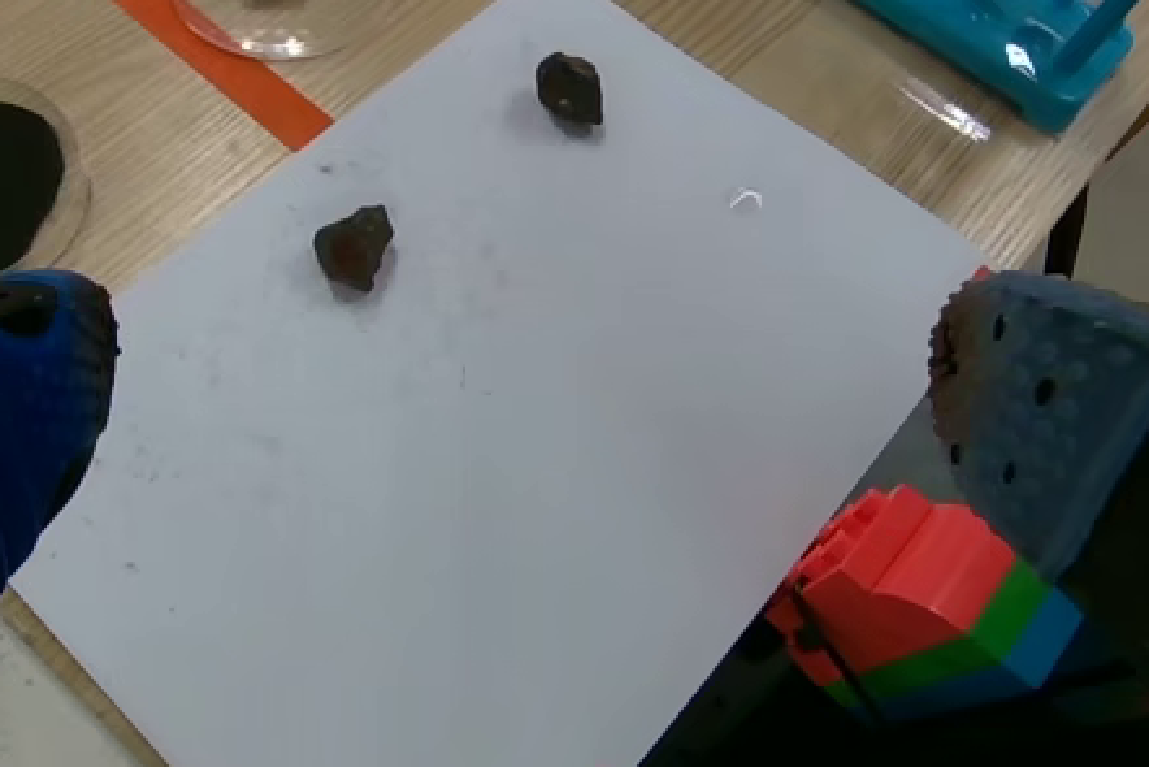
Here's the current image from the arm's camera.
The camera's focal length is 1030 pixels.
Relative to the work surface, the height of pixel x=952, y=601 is 2.6 centimetres.
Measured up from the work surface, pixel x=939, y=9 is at 1.6 centimetres.
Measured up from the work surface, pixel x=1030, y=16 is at 1.7 centimetres.
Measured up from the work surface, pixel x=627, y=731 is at 0.0 centimetres.
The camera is 29.2 centimetres above the work surface.
